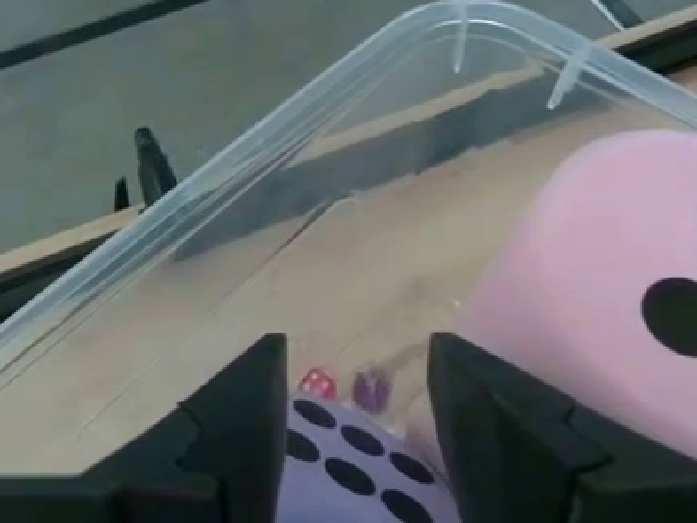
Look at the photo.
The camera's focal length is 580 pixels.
Input: Check which of the violet-blue die at pixel (352, 463) and the pink die at pixel (680, 316) is farther from the camera.
Output: violet-blue die
Input: what depth is the spot at pixel (483, 339) at
I need it in cm.
Output: 13
Input: From the camera's point of view, is the spot at pixel (337, 54) or the spot at pixel (681, 344) farther away?
Output: spot at pixel (337, 54)
Input: Tell me if the spot at pixel (247, 2) is beyond 100 centimetres from the camera. Write 1 for yes and 0 for no.
Output: 1
Input: What's the spatial distance between the violet-blue die at pixel (352, 463) and the pink die at pixel (680, 316)? I need it in cm.
Output: 11
Input: Tell me how far into the scene the spot at pixel (658, 261) sits, measured from the camera. I need it in cm.
Output: 12
Input: How far off is the spot at pixel (681, 344) from the spot at pixel (247, 2)? I need it in cm.
Output: 182
